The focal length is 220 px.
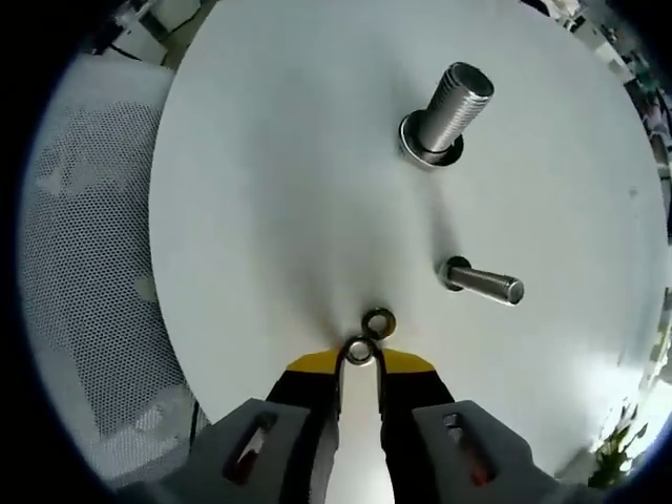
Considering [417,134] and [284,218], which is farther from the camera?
[284,218]

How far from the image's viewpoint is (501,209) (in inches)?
4.64

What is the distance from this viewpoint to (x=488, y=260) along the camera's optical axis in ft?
0.392

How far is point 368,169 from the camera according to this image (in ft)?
0.393

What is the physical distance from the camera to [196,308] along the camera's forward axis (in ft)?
0.413

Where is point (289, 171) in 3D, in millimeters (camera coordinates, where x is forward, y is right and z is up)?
(121, -36, 48)

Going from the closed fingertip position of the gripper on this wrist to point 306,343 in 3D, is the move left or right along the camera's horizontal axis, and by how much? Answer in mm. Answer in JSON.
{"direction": "left", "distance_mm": 38}

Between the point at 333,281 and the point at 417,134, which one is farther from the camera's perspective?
the point at 333,281

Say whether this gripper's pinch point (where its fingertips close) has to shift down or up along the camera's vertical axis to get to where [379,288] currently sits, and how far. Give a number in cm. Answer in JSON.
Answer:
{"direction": "up", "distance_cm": 3.6}

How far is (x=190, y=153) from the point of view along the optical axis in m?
0.122

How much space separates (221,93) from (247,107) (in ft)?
0.127

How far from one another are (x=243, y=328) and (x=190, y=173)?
116 millimetres

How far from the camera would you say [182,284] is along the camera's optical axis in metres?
0.126

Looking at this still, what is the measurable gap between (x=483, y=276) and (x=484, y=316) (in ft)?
0.196

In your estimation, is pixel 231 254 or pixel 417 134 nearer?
pixel 417 134

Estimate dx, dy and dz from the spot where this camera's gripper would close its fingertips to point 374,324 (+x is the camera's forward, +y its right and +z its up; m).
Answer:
(-0.006, 0.002, 0.014)

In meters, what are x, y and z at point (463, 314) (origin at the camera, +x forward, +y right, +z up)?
(0.121, 0.069, -0.038)

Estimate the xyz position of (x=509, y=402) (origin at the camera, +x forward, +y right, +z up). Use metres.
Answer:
(0.123, 0.139, -0.132)

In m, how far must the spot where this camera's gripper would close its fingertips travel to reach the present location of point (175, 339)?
0.154

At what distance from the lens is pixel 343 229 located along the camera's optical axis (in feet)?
0.397

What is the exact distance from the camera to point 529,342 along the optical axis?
0.121 m

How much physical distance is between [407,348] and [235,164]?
0.518 feet

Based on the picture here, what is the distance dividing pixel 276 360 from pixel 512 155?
21.4 centimetres

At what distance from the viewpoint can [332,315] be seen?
4.85 inches

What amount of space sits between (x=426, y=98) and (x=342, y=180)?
0.276ft
